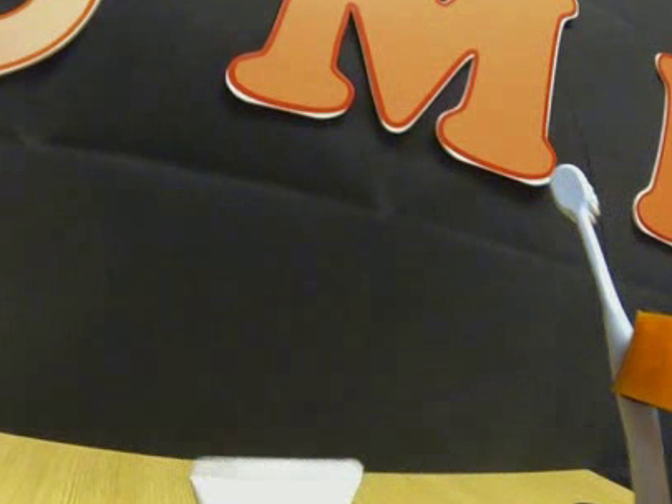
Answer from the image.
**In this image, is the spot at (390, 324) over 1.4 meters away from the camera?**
no

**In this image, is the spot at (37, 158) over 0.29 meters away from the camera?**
yes

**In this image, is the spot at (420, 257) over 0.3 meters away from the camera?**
yes

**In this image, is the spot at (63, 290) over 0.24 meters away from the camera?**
yes

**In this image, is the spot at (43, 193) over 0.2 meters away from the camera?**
yes

